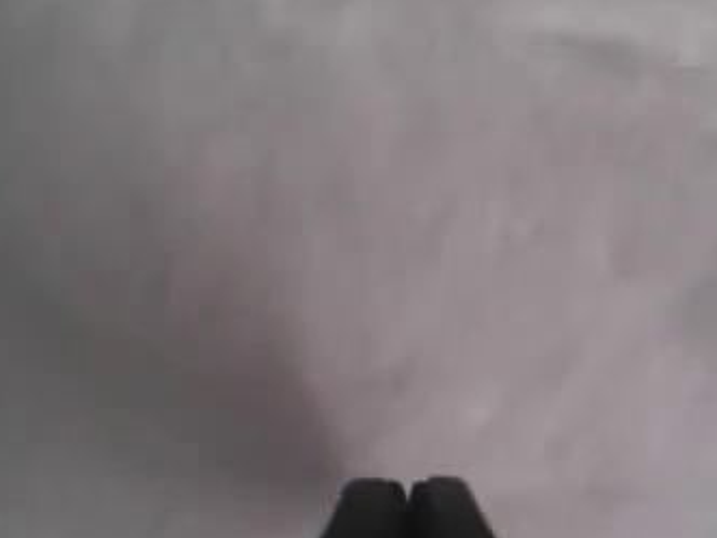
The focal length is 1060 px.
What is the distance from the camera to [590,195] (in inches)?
6.43

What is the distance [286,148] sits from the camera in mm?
165

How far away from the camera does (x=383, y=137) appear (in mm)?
165

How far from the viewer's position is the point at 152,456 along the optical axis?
0.155 meters

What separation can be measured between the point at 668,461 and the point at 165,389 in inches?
2.91

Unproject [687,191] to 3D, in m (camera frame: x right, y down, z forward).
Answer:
(0.051, -0.012, 0.163)

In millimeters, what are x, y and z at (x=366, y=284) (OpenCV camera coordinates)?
(1, 2, 160)

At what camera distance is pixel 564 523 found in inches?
5.99

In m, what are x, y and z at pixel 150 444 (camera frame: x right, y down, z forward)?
(-0.030, 0.025, 0.155)

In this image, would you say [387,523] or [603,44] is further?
[603,44]

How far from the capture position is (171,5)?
170 millimetres

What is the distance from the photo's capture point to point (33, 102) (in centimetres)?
16.8

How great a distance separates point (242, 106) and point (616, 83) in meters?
0.059

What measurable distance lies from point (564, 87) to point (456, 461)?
61mm

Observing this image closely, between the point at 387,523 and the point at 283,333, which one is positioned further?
the point at 283,333

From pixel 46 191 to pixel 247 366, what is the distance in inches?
1.62

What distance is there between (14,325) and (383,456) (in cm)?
5.8

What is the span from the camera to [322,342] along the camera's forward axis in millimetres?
158

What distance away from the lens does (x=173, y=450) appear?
0.155 metres

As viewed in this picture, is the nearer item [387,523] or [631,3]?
[387,523]
